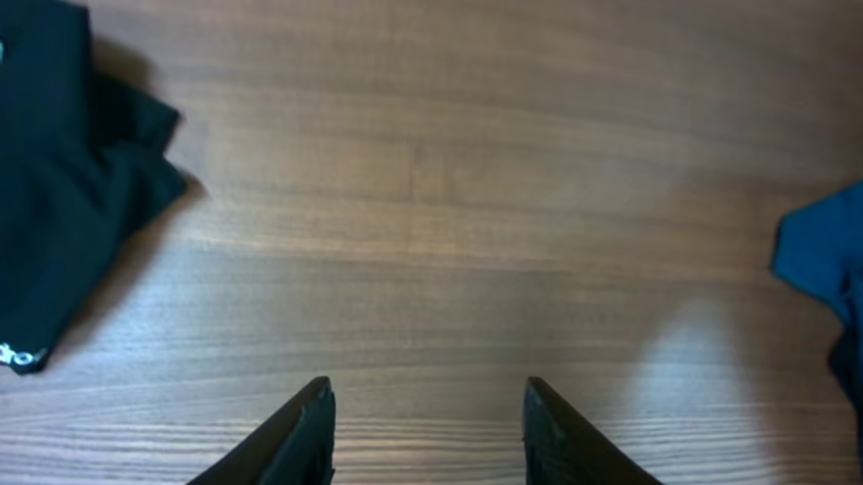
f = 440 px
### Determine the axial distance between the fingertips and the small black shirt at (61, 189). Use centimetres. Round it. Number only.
18

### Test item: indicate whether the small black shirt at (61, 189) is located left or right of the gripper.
left

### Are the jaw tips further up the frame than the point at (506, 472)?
yes

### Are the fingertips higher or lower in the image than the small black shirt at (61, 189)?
lower

